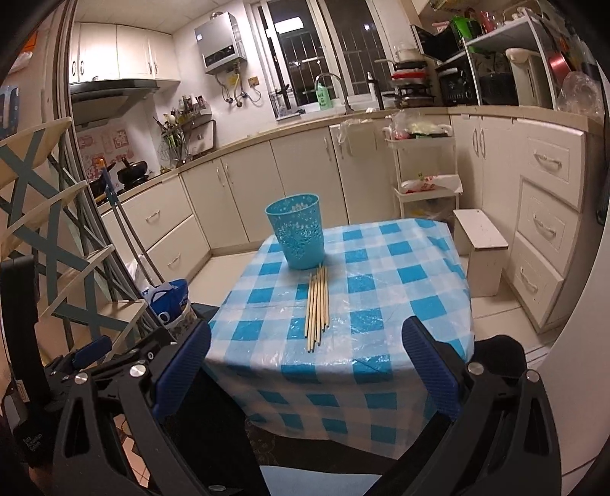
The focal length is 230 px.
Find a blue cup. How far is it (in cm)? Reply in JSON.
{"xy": [295, 218], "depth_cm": 53.7}
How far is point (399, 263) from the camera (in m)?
0.535
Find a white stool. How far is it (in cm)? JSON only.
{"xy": [477, 238], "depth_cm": 80.1}
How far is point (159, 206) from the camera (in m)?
1.393
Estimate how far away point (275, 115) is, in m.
1.799
